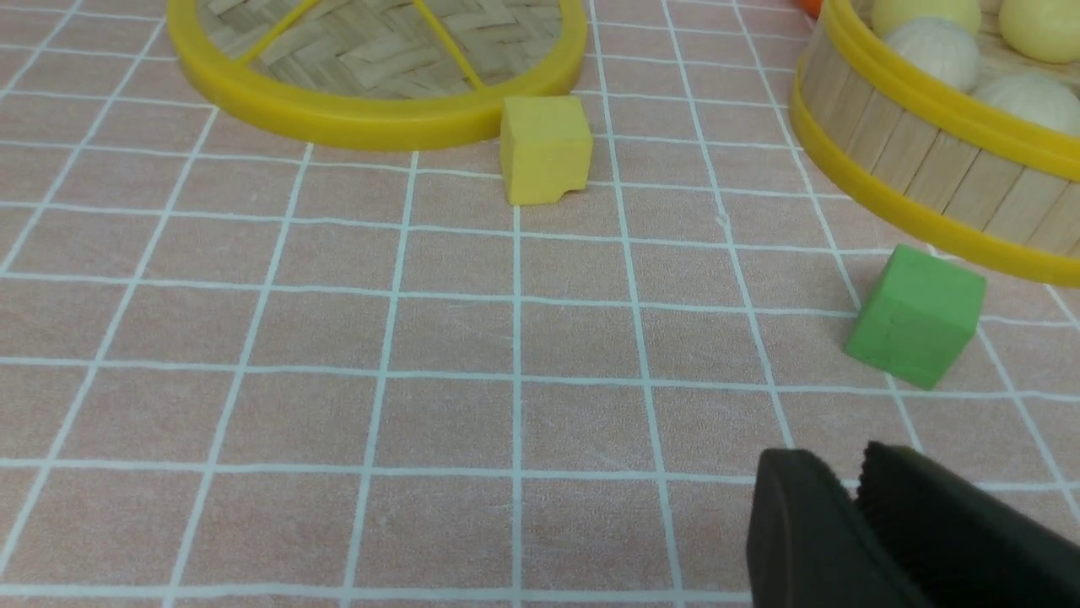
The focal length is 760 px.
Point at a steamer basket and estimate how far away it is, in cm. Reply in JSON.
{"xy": [962, 174], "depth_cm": 33.1}
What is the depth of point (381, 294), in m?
0.296
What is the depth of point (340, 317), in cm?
28.7
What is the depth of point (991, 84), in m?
0.344
